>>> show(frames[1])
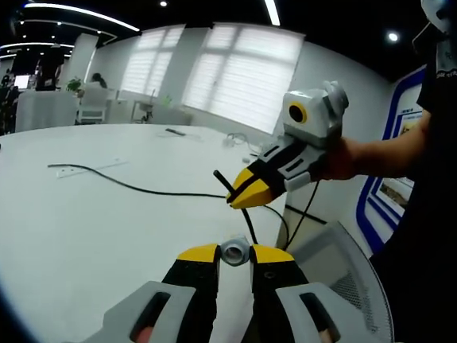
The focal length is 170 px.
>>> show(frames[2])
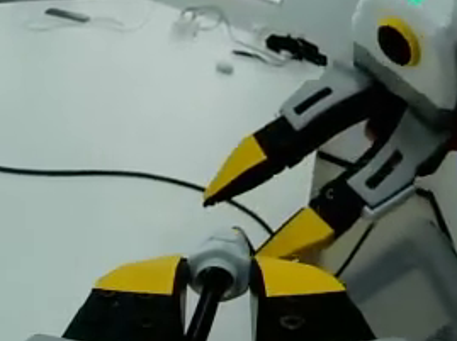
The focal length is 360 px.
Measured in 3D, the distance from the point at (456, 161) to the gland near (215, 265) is 2.52 m.
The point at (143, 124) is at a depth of 0.64 m.
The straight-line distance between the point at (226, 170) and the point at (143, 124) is 0.46 m.
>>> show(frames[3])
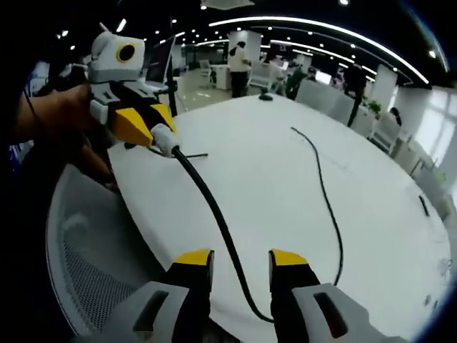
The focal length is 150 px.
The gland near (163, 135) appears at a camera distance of 0.11 m.
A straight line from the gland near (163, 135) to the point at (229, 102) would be 0.80 m long.
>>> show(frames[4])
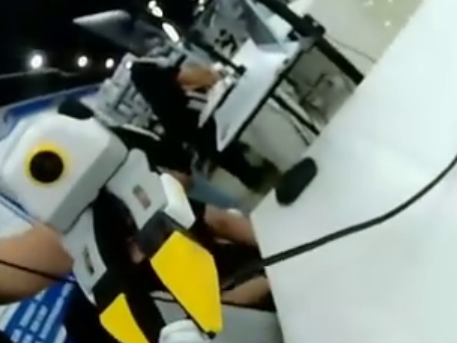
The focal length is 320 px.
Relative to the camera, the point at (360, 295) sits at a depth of 0.31 m.
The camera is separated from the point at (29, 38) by 2.49 m.
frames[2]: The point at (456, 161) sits 2.11 m from the camera.
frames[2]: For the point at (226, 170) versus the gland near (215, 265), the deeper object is the point at (226, 170).
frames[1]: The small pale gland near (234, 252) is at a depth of 0.12 m.
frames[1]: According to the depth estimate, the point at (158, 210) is 0.40 m from the camera.
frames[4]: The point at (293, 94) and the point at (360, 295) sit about 2.15 m from each other.
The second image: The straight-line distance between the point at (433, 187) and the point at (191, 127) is 2.34 m.
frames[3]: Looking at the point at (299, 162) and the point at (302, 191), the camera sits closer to the point at (302, 191).
